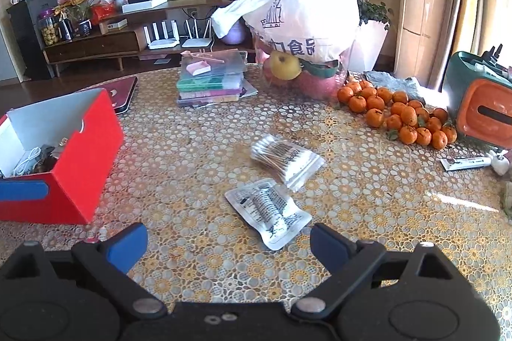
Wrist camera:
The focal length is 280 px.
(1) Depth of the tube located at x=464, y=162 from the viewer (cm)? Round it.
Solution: 35cm
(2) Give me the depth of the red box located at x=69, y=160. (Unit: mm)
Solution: 323mm
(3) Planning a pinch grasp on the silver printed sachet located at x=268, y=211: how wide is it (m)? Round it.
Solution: 0.06m
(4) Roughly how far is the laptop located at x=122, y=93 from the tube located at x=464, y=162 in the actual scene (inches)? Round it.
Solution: 29in
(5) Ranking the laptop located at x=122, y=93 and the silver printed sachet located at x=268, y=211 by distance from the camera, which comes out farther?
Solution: The laptop
